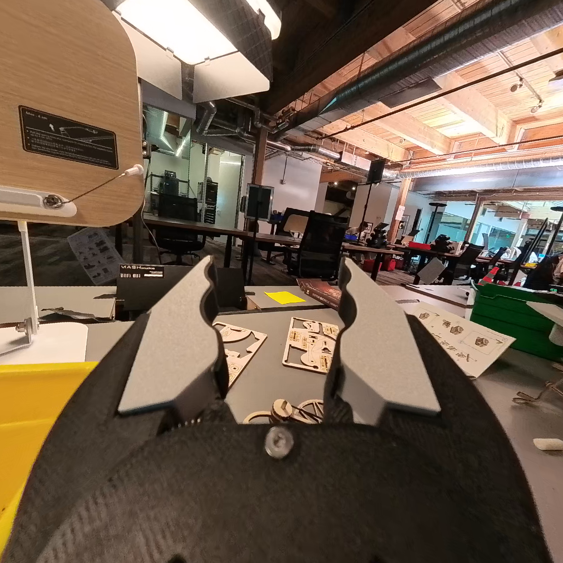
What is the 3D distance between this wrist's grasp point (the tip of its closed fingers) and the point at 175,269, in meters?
0.41

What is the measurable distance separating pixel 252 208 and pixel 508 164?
18.850 feet

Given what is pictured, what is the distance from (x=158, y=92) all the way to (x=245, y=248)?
134.83 inches

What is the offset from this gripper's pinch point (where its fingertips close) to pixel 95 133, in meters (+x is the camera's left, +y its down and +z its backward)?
(0.190, -0.136, -0.088)

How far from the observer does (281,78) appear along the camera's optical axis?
4005 mm

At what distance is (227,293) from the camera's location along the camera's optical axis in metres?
0.54

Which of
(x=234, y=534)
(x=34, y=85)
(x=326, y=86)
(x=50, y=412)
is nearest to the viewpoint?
(x=234, y=534)

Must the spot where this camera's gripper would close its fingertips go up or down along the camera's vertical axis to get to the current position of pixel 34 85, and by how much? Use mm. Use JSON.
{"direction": "up", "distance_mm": 161}

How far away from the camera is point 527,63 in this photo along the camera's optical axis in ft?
8.05

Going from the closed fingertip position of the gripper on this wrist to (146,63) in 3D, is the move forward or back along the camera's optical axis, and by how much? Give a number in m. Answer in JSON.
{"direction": "forward", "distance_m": 0.331}

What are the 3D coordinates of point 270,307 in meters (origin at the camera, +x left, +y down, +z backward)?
(0.024, 0.055, -0.507)

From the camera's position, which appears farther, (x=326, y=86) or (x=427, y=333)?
(x=326, y=86)

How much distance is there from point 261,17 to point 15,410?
21.67 inches

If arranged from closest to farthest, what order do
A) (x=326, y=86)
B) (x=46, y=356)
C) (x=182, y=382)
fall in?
(x=182, y=382)
(x=46, y=356)
(x=326, y=86)

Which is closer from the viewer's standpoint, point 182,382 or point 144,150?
point 182,382

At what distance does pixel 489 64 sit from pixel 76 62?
16.028 feet

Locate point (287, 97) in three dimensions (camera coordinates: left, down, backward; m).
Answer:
(-0.102, -3.122, -4.014)

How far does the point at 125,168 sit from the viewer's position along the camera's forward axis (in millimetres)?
258

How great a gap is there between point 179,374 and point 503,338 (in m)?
0.48

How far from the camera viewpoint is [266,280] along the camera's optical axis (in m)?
3.51

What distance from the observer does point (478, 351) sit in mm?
371

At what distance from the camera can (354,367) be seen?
7.0 centimetres

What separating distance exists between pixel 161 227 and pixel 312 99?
386.0 centimetres

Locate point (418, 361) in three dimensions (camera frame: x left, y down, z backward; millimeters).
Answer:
(-42, 25, -72)

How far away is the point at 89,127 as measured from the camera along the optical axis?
0.779 ft

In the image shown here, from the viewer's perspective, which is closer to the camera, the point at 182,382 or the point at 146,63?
the point at 182,382

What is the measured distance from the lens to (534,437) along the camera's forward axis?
0.819 ft
